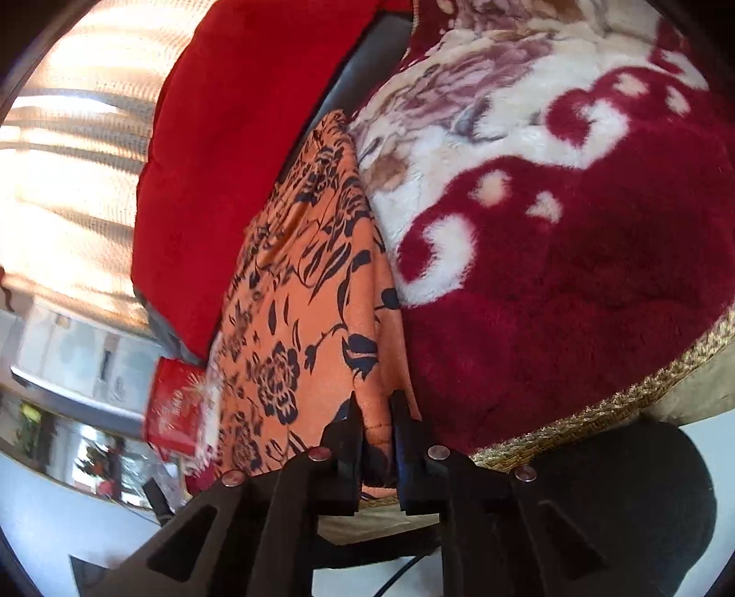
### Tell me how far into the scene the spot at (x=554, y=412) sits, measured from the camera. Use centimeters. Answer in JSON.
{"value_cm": 8.7}

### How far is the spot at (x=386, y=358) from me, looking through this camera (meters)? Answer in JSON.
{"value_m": 0.127}

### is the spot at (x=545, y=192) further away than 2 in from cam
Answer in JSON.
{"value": true}

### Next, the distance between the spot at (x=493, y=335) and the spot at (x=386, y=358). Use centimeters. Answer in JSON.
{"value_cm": 4.8}

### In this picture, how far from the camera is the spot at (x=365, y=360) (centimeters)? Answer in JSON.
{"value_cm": 12.2}

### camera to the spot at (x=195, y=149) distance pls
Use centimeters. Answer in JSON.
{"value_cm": 49.3}

